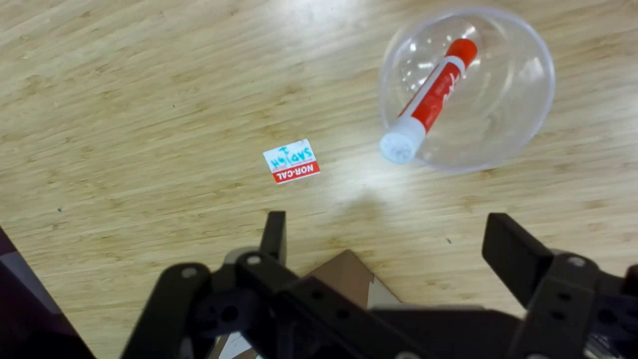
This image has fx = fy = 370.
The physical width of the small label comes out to 50 mm.
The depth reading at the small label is 371 mm.
